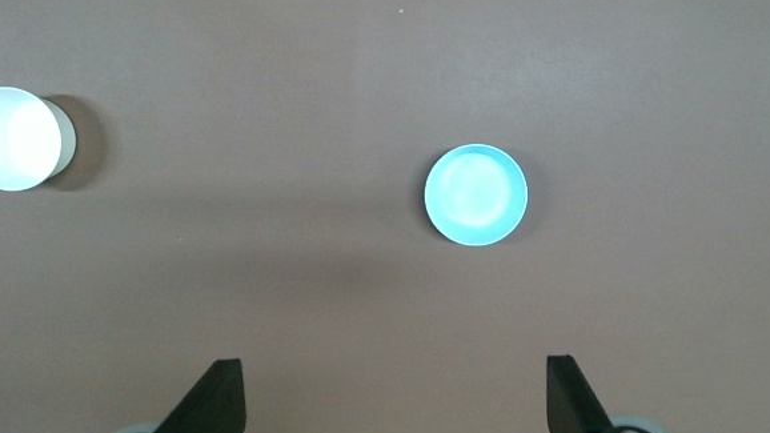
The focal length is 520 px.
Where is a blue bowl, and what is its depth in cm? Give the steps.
Position in the image: (474, 193)
Edges: (424, 195), (528, 195)
Apparent span = 528 - 424 = 104 px
Physical span ~ 12.4 cm
Distance from the camera = focal length * physical span / apparent span = 520 * 12.4 / 104 = 62.0 cm
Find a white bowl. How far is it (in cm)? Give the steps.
Position in the image: (23, 137)
Edges: (38, 97), (38, 185)
Apparent span = 185 - 97 = 88 px
Physical span ~ 10.4 cm
Distance from the camera = focal length * physical span / apparent span = 520 * 10.4 / 88 = 61.5 cm
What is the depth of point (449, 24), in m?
0.630
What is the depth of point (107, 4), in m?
0.628
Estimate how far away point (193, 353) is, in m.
0.669
